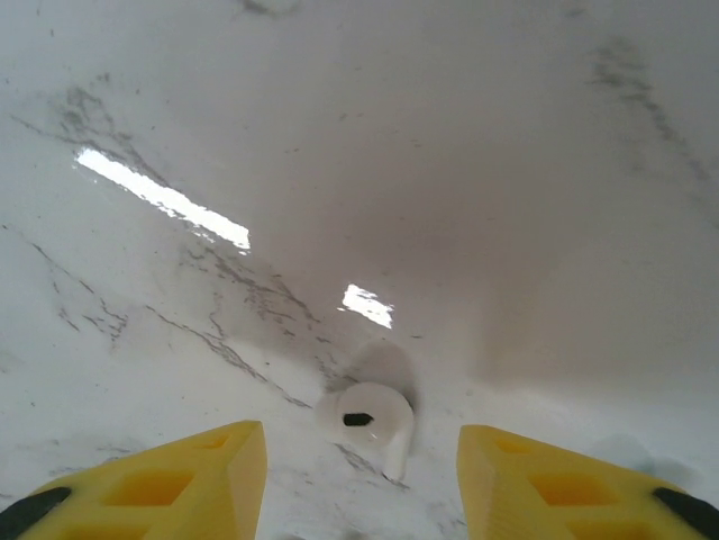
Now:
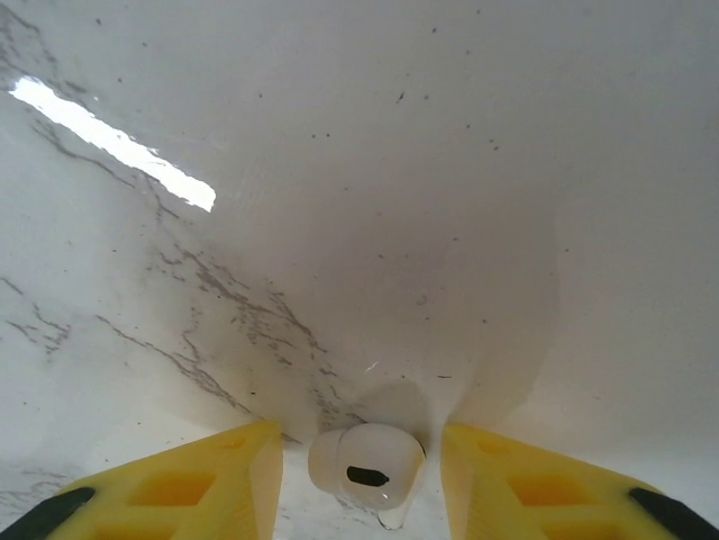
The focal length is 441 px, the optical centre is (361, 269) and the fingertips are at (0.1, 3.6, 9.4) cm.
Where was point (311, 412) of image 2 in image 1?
[314, 377]
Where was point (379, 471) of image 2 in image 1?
[372, 425]
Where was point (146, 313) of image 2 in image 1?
[181, 300]
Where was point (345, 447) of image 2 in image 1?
[342, 406]
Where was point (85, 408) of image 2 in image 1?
[141, 387]
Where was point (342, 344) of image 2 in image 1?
[333, 316]
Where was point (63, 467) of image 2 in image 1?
[127, 442]
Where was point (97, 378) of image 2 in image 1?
[148, 359]
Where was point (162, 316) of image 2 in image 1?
[193, 302]
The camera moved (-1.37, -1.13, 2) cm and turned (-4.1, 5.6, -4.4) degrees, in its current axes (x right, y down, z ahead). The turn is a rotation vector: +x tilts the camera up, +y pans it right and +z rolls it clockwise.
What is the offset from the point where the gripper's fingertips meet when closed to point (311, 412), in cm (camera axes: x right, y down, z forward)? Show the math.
Match in image 1: (314, 377)
Lens distortion: small
With the camera's turn undone = (314, 377) rotated by (4.1, -5.6, 4.4) degrees = (264, 340)
Parallax in y = 340 − 412 = -72 px
Pixels from centre = 340 − 269 = 71 px
Depth = (focal length × move down − pixels from centre × move ahead) ÷ parallax = (441 × (-1.13) − 71 × 2) ÷ (-72) = (-498.33 − 142) ÷ (-72) = -640.33 ÷ (-72) = 8.9 cm
Right of the camera = (x − centre x) × depth ÷ focal length = (311 − 361) × 8.9 ÷ 441 = -1.0 cm
Down from the camera = (y − centre y) × depth ÷ focal length = (412 − 269) × 8.9 ÷ 441 = 2.9 cm
Offset = (right, down, depth) − fingertips = (-1.0, 2.9, 8.9) − (0.1, 3.6, 9.4) = (-1.1, -0.7, -0.5) cm
Between the fingers? yes
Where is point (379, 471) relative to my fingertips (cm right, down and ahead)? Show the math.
Match in image 1: (372, 425)
Lens distortion: small
With the camera's turn undone = (372, 425) rotated by (4.1, -5.6, 4.4) degrees = (318, 390)
Parallax in y = 390 − 471 = -81 px
Pixels from centre = 390 − 269 = 121 px
Depth = (focal length × move down − pixels from centre × move ahead) ÷ parallax = (441 × (-1.13) − 121 × 2) ÷ (-81) = (-498.33 − 242) ÷ (-81) = -740.33 ÷ (-81) = 9.1 cm
Right of the camera = (x − centre x) × depth ÷ focal length = (379 − 361) × 9.1 ÷ 441 = 0.4 cm
Down from the camera = (y − centre y) × depth ÷ focal length = (471 − 269) × 9.1 ÷ 441 = 4.2 cm
Offset = (right, down, depth) − fingertips = (0.4, 4.2, 9.1) − (0.1, 3.6, 9.4) = (0.3, 0.6, -0.3) cm
Between the fingers? yes
